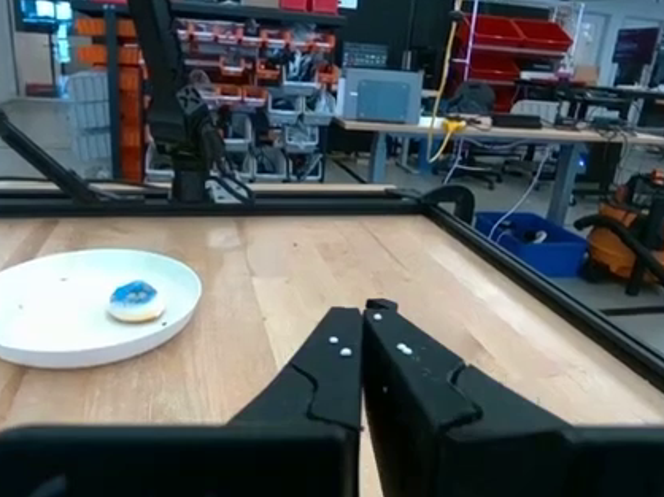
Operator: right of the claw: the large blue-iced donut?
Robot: No
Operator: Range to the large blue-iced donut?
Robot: 44.3 centimetres
